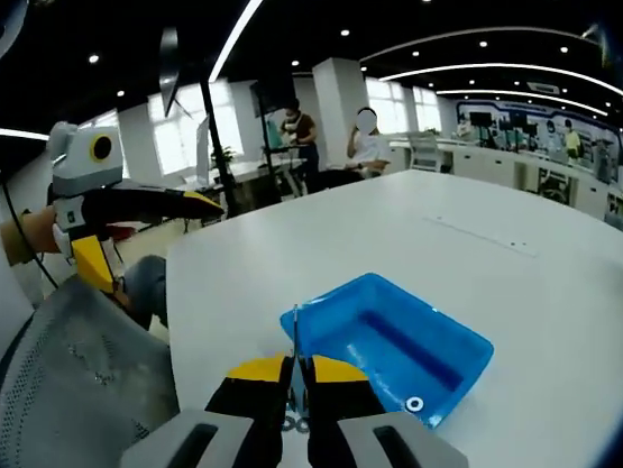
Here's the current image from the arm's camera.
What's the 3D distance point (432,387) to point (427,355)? It's about 3.7 cm.
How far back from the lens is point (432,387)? The camera is 16.2 cm from point (432,387).
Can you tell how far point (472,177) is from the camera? Depth: 210.8 cm.
